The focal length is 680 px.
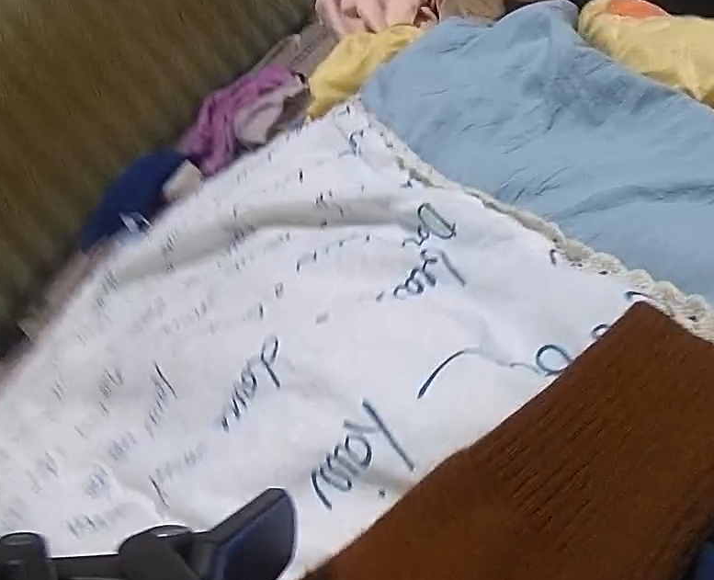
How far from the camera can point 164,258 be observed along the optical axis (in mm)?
459

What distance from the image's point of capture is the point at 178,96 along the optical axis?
1.561 m

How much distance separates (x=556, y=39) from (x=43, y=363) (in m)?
0.437

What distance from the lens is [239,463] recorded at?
0.692 ft

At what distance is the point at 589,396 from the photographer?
0.133 metres

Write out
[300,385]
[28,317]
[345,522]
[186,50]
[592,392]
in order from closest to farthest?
[592,392] < [345,522] < [300,385] < [28,317] < [186,50]

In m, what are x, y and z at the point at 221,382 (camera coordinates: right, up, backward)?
(-0.052, -0.035, -0.260)

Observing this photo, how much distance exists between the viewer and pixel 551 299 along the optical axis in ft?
0.582

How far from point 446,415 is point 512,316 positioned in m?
0.035

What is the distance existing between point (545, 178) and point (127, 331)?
0.907 feet

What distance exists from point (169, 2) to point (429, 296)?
5.286ft

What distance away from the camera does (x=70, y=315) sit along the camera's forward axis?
21.81 inches

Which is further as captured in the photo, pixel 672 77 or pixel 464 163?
pixel 464 163

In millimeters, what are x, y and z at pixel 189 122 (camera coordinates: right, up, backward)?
(-405, 397, -1575)

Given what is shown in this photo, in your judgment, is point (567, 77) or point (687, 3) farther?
point (687, 3)

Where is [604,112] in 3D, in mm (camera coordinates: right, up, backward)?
(93, 70, -247)

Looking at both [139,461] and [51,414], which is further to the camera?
[51,414]

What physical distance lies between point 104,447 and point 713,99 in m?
0.301

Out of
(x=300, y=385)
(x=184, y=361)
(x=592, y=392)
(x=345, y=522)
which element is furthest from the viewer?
(x=184, y=361)

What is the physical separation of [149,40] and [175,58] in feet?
0.261

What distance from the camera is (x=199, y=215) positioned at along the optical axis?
449 mm

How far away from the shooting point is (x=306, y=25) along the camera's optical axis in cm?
181.9

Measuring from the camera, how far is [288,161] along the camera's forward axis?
0.399 meters
